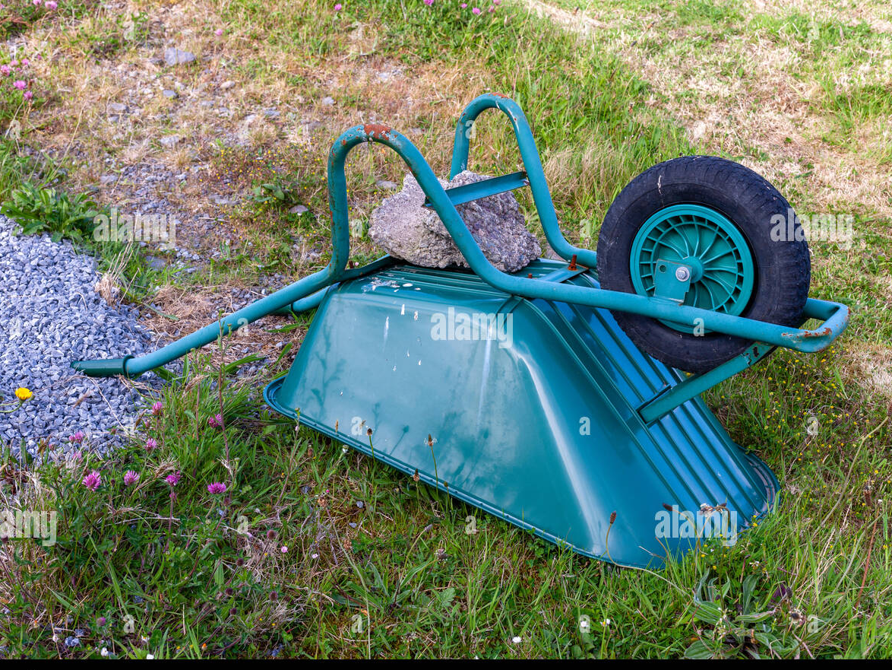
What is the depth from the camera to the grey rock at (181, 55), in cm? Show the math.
Opposite edges: (164, 60), (195, 54)
Real span parallel to the image plane ≈ 24.7 cm
Span in the image = √((195 − 164)² + (60 − 54)²) = 32 px
Focal length ≈ 740 px
Distance = focal length × real span / span in the image = 740 × 24.7 / 32 = 571.2 cm
